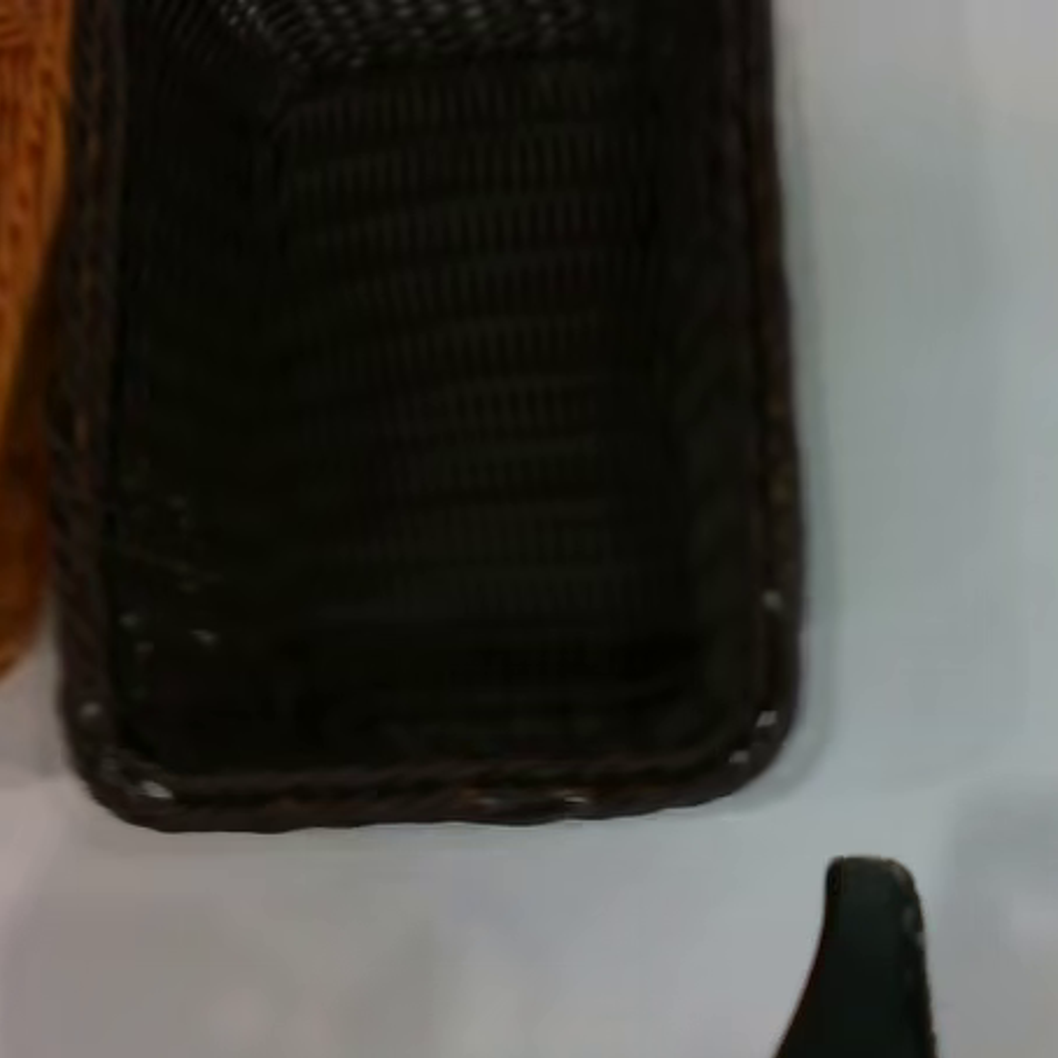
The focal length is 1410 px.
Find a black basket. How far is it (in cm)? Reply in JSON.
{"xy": [429, 420], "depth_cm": 49.3}
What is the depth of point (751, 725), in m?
0.371
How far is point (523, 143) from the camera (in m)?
0.513
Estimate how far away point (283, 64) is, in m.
0.525
